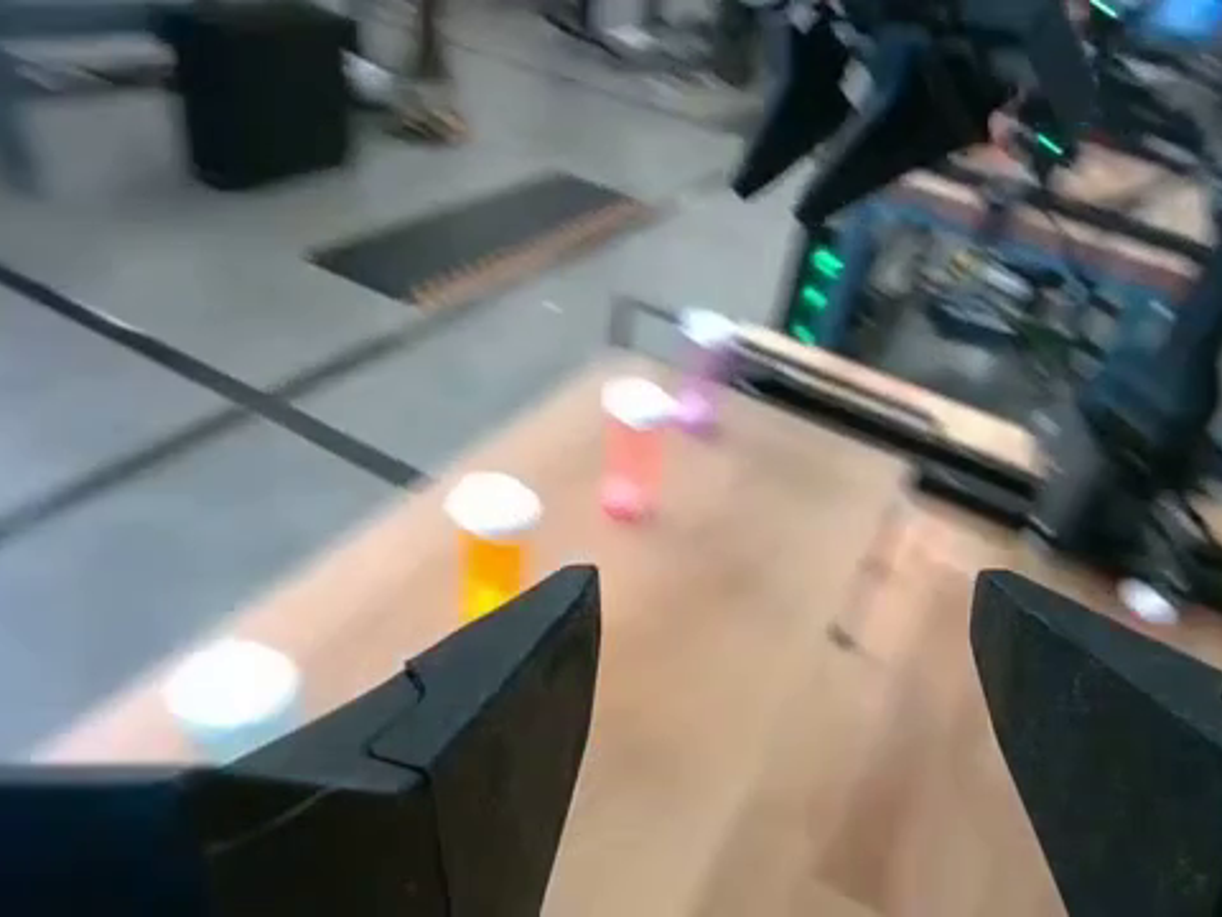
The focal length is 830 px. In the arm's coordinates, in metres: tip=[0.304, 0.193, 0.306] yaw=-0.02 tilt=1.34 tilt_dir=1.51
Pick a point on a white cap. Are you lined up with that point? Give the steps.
White cap: pixel (495, 508)
Going straight down, the gripper lands: below the picture
Gap right in the picture ≈ -0.074 m
Gap up in the picture ≈ 0.154 m
Picture right, in the arm's axes = (cos(yaw), sin(yaw)) = (cos(-0.02), sin(-0.02)) = (1.000, -0.020)
Picture up, in the arm's axes = (-sin(yaw), cos(yaw)) = (0.020, 1.000)
Move = gap right × picture right + gap up × picture up = -0.074 × (1.000, -0.020) + 0.154 × (0.020, 1.000) = (-0.071, 0.155) m
Goal = tip + move = (0.304, 0.193) + (-0.071, 0.155) = (0.233, 0.348) m
Distance to move = √((-0.071)² + 0.155²) = 0.170 m
Lined up (within 0.02 m)? 0.170 ≥ 0.02, so no
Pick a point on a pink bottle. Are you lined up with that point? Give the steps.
Pink bottle: pixel (640, 408)
Going straight down, the gripper lands: below the picture
Gap right in the picture ≈ -0.031 m
Gap up in the picture ≈ 0.238 m
Picture right, in the arm's axes = (cos(yaw), sin(yaw)) = (cos(-0.02), sin(-0.02)) = (1.000, -0.020)
Picture up, in the arm's axes = (-sin(yaw), cos(yaw)) = (0.020, 1.000)
Move = gap right × picture right + gap up × picture up = -0.031 × (1.000, -0.020) + 0.238 × (0.020, 1.000) = (-0.026, 0.239) m
Goal = tip + move = (0.304, 0.193) + (-0.026, 0.239) = (0.278, 0.432) m
Distance to move = √((-0.026)² + 0.239²) = 0.240 m
Lined up (within 0.02 m)? 0.240 ≥ 0.02, so no
